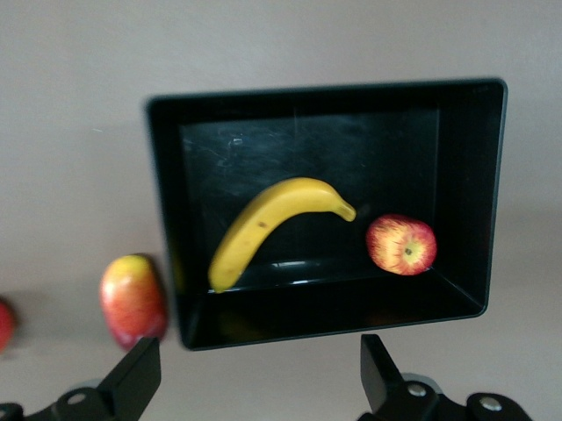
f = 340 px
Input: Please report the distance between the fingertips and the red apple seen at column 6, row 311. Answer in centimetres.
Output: 38.3 cm
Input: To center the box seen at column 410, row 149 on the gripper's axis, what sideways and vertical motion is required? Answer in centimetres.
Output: 16.4 cm right, 11.9 cm up
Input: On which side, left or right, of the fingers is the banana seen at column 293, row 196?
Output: Right
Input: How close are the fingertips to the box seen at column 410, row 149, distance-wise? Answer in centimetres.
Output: 33.0 cm
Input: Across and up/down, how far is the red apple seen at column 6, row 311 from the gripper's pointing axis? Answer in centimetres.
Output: 30.8 cm left, 6.9 cm down
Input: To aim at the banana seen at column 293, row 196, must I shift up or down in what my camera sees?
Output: Up
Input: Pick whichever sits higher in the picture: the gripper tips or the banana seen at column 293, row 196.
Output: The banana seen at column 293, row 196
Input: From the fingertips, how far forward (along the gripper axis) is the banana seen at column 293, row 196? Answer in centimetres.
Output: 22.0 cm
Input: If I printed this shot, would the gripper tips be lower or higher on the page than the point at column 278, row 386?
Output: Higher
